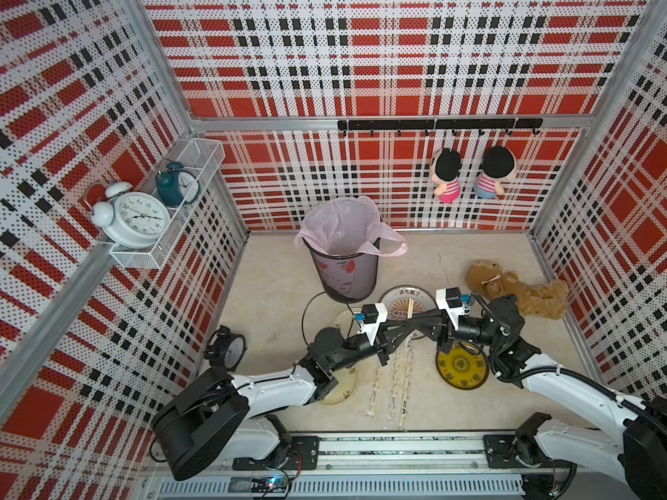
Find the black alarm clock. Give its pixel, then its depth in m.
(225, 349), 0.825 m
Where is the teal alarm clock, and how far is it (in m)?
(176, 187), 0.725 m
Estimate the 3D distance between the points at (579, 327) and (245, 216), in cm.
127.1
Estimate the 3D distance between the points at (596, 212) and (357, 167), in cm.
76.9
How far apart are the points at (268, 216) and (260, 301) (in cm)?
36.9
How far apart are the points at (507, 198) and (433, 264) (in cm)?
38.3
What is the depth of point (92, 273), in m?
0.578
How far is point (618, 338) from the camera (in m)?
0.862
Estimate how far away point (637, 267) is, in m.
0.794
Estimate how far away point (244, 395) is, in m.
0.469
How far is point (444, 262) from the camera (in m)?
1.145
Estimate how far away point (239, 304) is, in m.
1.044
